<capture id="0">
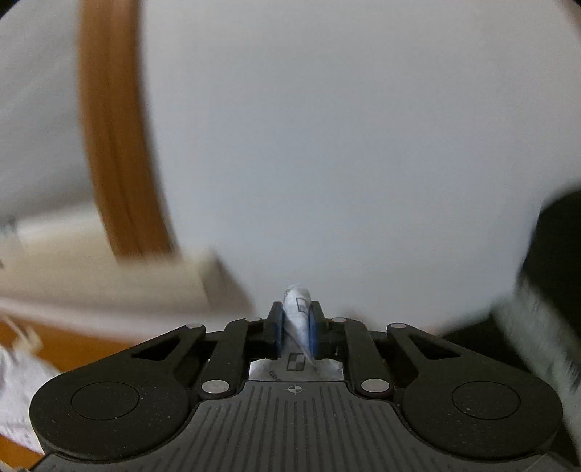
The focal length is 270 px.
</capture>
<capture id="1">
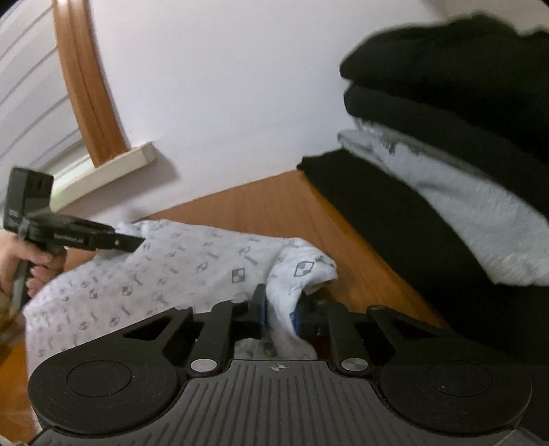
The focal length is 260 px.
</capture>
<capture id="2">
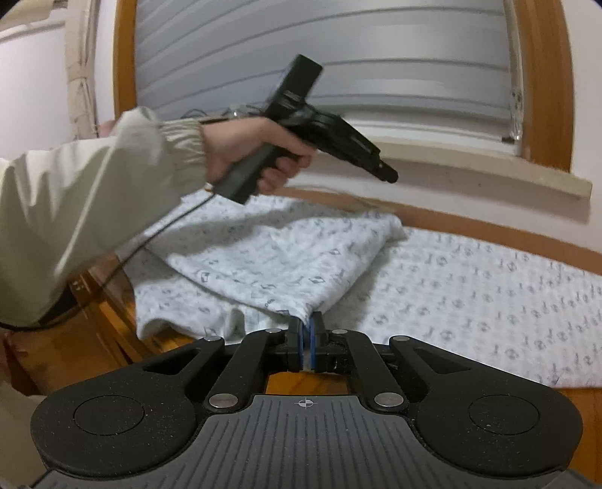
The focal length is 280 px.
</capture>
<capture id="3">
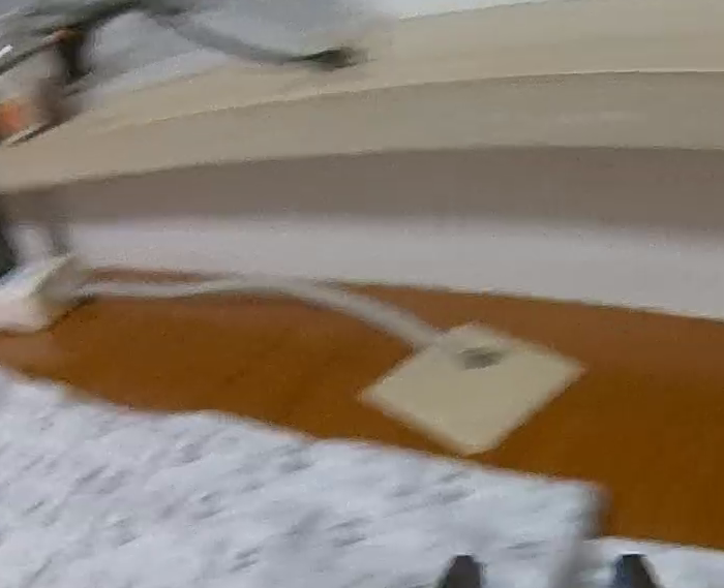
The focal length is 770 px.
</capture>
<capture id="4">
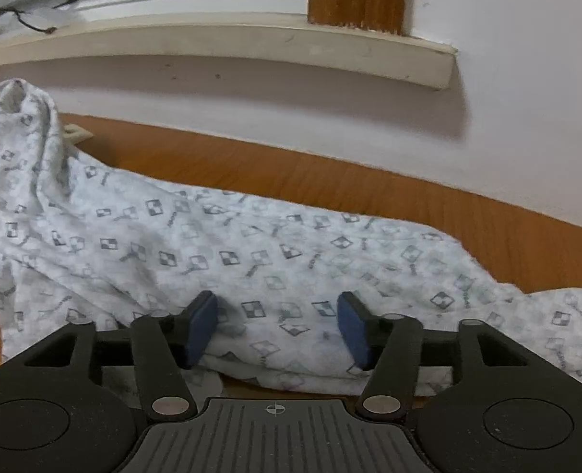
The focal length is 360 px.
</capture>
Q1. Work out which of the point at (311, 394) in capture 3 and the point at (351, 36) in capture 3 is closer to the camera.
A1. The point at (311, 394) in capture 3

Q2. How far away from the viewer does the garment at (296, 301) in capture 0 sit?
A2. 12.4 centimetres

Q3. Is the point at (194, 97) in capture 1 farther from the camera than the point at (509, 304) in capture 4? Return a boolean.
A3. True

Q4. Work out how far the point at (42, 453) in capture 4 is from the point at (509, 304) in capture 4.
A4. 16.5 centimetres

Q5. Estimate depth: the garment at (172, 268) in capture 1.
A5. 19.8 centimetres

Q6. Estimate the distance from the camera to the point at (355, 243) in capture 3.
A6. 38.4 centimetres

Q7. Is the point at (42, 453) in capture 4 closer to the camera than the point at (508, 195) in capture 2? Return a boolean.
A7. True

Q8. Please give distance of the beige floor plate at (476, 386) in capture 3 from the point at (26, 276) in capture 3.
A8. 36.3 centimetres

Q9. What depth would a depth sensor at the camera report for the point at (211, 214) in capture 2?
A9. 42.2 centimetres

